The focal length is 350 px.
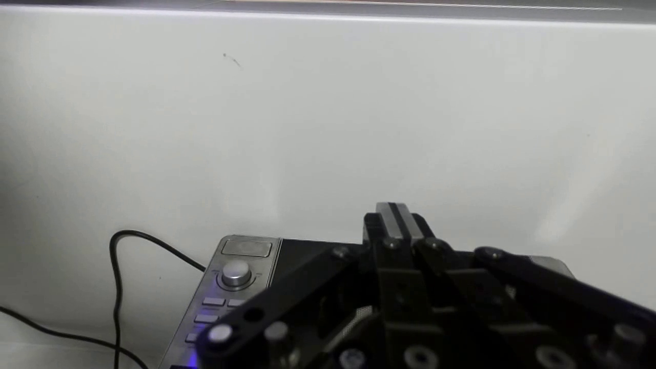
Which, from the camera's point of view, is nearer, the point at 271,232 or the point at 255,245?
the point at 255,245

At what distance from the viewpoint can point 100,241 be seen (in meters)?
0.511

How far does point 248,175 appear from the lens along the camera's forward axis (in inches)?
17.23

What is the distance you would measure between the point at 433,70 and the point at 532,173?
0.177 m

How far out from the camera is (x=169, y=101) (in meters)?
0.395

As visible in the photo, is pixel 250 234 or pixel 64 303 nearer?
pixel 250 234

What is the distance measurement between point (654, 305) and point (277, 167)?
571mm

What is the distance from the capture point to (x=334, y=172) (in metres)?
0.428

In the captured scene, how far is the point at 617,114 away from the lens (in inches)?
14.60

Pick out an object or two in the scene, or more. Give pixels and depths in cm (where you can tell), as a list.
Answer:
- buttons (214, 301): 37.2 cm
- microwave door (307, 257)

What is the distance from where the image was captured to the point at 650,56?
34.0 cm

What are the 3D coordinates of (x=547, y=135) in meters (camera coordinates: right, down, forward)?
(0.248, -0.054, 0.388)

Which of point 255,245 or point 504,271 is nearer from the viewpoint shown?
point 504,271

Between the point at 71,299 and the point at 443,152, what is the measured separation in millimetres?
625

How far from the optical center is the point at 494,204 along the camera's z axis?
43.7cm

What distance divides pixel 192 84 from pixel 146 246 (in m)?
0.262

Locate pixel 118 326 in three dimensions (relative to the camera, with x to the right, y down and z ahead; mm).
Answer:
(-349, 245, 601)

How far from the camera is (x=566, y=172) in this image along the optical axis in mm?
409
